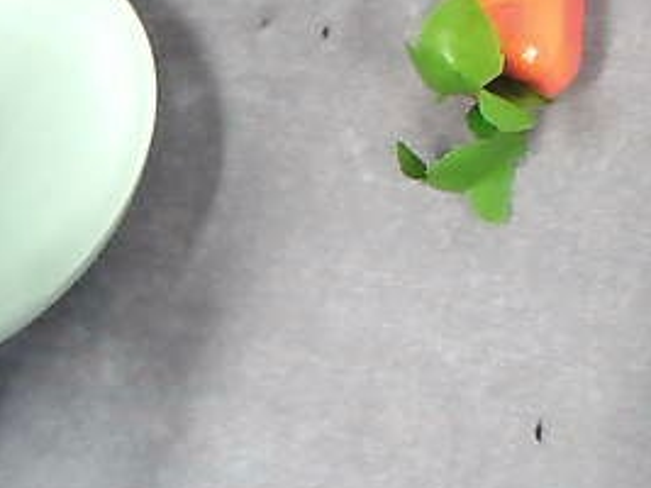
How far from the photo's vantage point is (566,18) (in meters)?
0.355

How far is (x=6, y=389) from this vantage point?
0.385 meters

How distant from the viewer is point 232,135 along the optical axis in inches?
15.74

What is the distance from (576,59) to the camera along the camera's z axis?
357 mm

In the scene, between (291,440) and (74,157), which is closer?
(291,440)

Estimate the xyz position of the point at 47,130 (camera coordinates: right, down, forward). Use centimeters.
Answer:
(-10.4, -4.3, 41.5)

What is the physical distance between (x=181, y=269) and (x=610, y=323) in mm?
147

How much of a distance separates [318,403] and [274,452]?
2.1cm

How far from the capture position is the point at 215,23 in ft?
1.369

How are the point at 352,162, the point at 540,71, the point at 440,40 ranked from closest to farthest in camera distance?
the point at 440,40 < the point at 540,71 < the point at 352,162

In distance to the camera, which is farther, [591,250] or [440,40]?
[591,250]

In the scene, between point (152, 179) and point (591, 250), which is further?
point (152, 179)

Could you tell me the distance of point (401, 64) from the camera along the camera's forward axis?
1.294 ft

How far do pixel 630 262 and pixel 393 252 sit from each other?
77mm

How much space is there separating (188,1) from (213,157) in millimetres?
67

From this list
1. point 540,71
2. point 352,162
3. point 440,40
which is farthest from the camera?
point 352,162

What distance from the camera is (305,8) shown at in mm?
411

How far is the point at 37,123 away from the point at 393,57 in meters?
0.136

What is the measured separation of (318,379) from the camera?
0.363 m

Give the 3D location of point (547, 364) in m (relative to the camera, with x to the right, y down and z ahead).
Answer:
(0.070, 0.038, 0.347)

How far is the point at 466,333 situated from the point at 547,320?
0.085 ft

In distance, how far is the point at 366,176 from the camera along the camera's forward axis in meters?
0.383

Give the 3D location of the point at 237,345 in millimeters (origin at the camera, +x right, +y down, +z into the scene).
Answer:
(-30, 35, 373)
